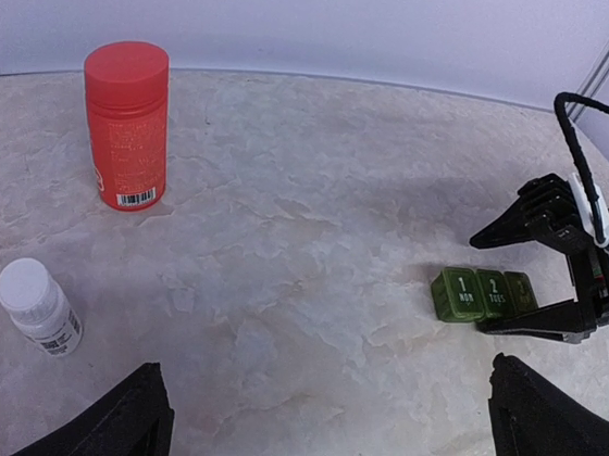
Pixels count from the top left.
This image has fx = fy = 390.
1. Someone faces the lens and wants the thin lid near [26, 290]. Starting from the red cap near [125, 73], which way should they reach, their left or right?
right
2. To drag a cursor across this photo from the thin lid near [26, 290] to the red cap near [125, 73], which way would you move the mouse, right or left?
right
